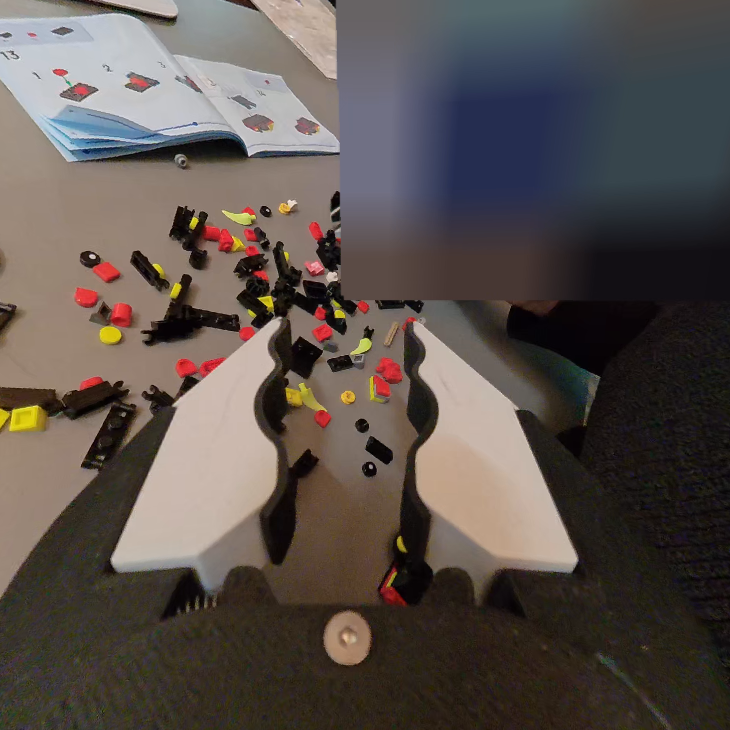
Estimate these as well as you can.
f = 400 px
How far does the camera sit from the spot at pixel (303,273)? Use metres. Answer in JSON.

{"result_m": 0.270}

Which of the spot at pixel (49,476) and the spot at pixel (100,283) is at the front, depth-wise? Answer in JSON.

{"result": "spot at pixel (49,476)"}

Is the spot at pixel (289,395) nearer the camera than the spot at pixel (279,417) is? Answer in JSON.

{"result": false}

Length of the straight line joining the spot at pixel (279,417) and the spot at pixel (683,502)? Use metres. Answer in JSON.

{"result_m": 0.189}

